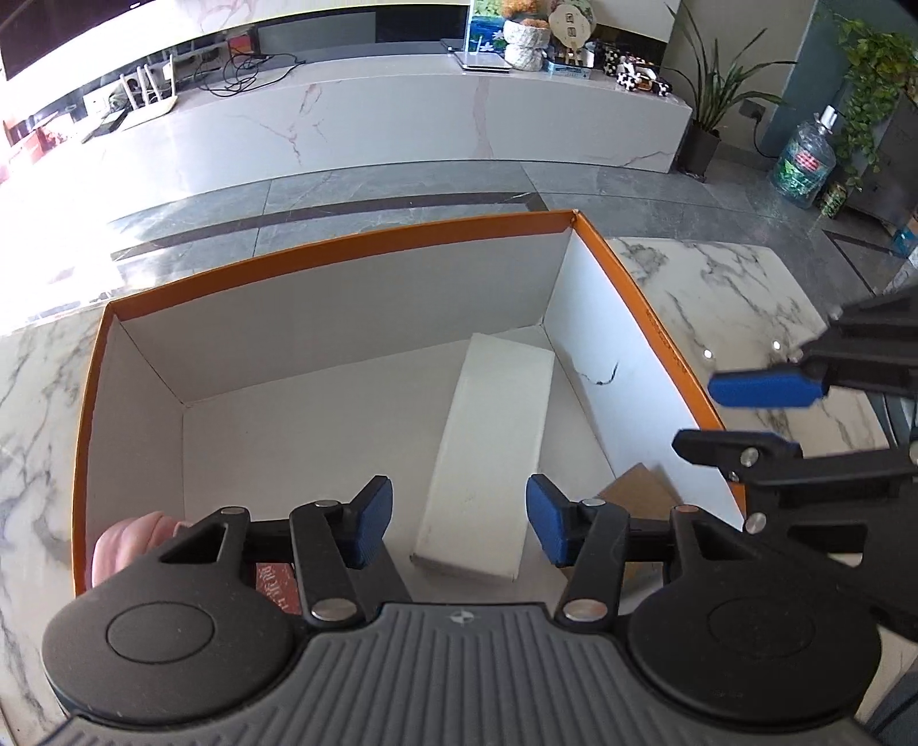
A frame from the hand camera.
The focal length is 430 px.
- Any idea how wide the flat white box is?
A) 0.06 metres B) 0.09 metres
- A
- which is deeper the flat white box or the orange-rimmed cardboard container
A) the flat white box B) the orange-rimmed cardboard container
- A
